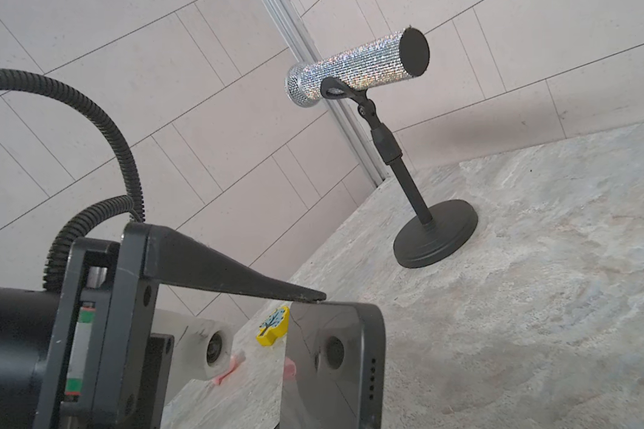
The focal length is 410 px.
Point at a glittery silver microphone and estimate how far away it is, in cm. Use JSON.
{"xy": [386, 60], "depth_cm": 37.6}
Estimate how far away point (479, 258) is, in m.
0.437
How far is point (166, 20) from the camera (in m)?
0.661
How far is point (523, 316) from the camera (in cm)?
34.0
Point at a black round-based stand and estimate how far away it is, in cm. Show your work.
Location: (426, 243)
Edges: (396, 257), (475, 210)
Apparent size = sqrt((475 - 396)^2 + (257 - 210)^2) = 92 px
Actual size ≈ 11.2 cm
Depth = focal length * actual size / apparent size = 410 * 11.2 / 92 = 49.9 cm
